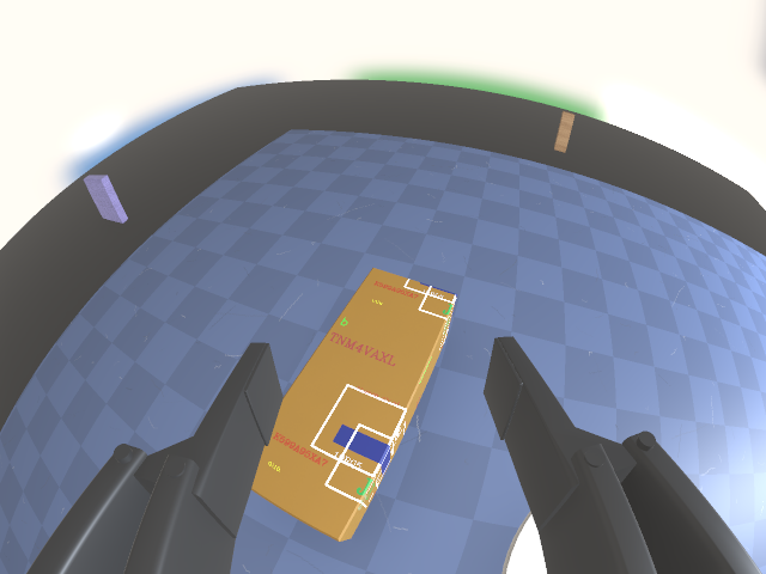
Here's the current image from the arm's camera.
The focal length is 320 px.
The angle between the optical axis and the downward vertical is 43°.
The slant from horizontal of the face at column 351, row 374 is 0°.
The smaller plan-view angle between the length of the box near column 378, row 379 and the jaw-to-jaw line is 64°.
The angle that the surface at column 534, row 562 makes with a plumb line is 90°.
